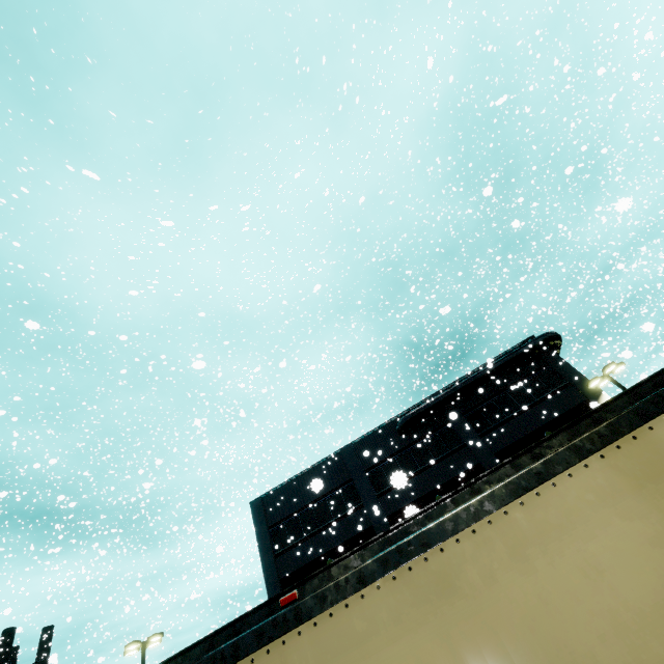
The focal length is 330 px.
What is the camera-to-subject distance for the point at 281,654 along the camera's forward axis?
7.05ft

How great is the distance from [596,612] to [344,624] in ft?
4.65

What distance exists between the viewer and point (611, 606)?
176cm

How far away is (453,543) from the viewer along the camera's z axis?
2.16 meters

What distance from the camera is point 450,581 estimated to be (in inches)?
81.0

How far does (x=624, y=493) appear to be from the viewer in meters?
2.01

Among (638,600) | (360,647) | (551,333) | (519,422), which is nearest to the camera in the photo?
(638,600)

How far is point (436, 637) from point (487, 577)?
17.7 inches

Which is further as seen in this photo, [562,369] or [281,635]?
[562,369]

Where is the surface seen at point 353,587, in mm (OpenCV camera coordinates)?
(142, 1702, 2209)

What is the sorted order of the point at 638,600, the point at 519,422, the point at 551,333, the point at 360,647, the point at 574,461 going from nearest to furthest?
1. the point at 638,600
2. the point at 360,647
3. the point at 574,461
4. the point at 519,422
5. the point at 551,333

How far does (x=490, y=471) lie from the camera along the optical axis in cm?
232

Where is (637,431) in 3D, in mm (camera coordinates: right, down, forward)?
(1990, 645, 2162)

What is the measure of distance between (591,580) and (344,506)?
23.6 meters

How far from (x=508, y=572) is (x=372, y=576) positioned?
0.84m

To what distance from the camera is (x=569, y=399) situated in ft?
71.1

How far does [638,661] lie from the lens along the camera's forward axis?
1.62 metres

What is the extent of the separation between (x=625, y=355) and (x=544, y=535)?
4153mm

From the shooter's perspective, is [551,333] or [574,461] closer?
[574,461]

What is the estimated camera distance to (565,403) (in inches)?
851

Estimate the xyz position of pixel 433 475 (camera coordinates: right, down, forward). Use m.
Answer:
(6.68, 9.49, 21.92)

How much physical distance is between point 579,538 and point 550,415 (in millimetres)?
23690

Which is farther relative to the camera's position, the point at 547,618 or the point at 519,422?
the point at 519,422
